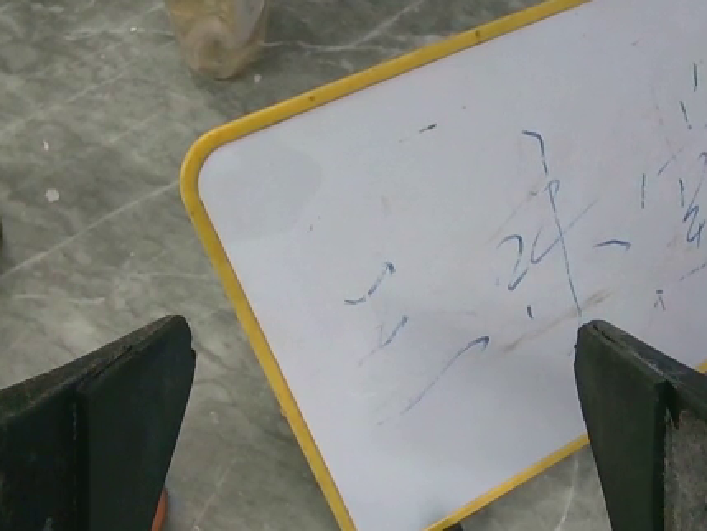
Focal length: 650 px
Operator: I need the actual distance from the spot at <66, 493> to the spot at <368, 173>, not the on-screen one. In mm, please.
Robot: 173
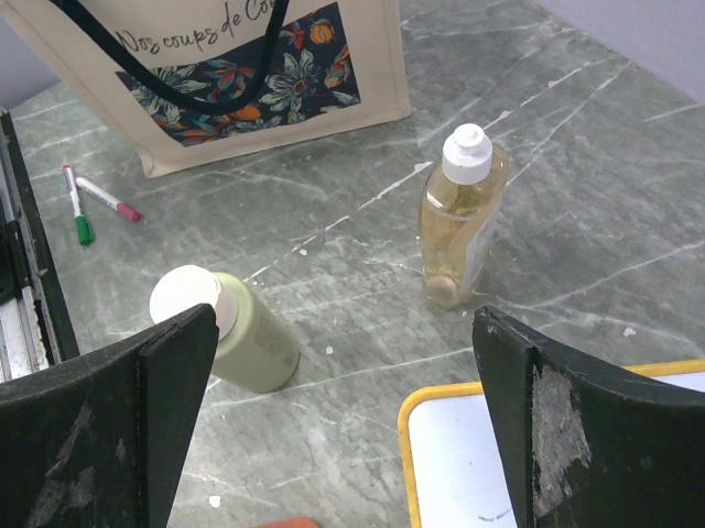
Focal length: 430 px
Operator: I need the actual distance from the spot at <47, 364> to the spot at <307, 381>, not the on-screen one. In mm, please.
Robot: 286
